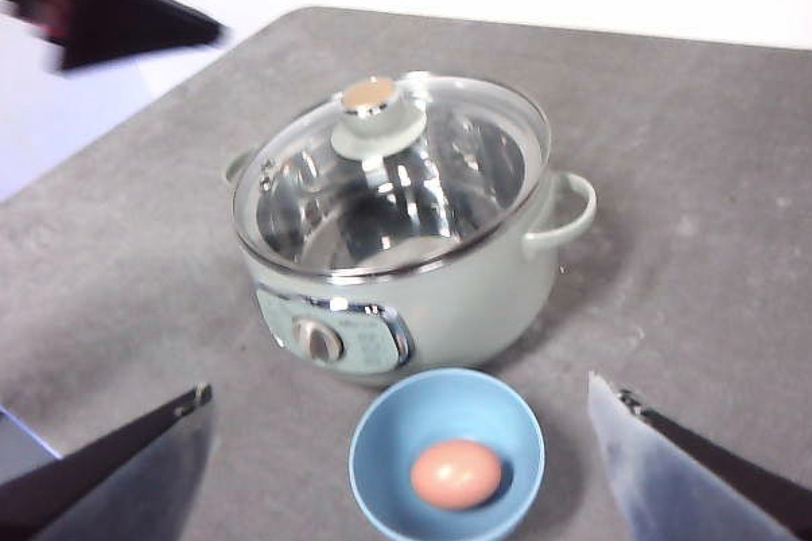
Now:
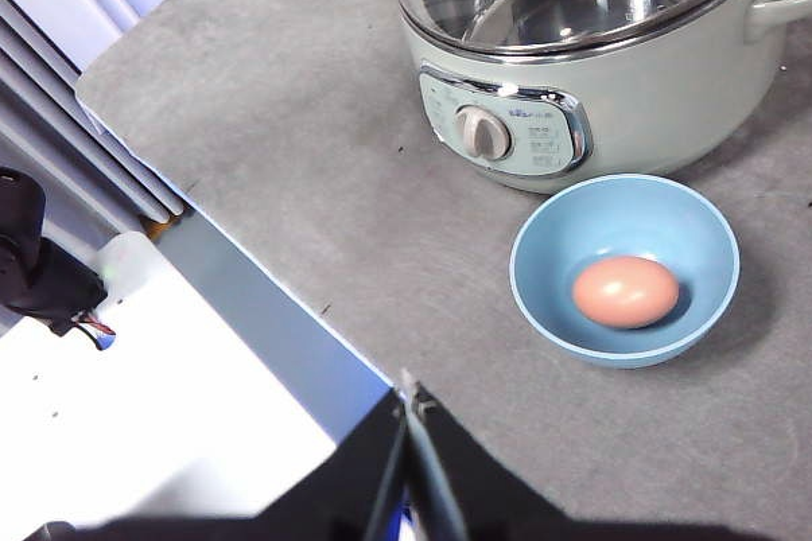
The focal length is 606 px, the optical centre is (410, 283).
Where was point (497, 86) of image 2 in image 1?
[327, 301]
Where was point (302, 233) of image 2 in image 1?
hidden
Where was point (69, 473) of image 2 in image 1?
out of view
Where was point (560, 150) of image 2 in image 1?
[387, 351]
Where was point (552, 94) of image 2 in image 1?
[375, 307]
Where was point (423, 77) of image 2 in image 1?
[260, 292]
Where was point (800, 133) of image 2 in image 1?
[580, 324]
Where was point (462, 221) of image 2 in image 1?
[305, 417]
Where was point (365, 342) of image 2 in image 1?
out of view
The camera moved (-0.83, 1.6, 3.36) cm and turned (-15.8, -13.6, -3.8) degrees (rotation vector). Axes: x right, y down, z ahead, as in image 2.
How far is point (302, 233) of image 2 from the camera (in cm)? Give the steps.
Same point in image 1: hidden, so can't triangulate
Estimated depth ≈ 50.4 cm
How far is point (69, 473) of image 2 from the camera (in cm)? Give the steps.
Same point in image 1: out of view, so can't triangulate
Estimated depth ≈ 46.0 cm
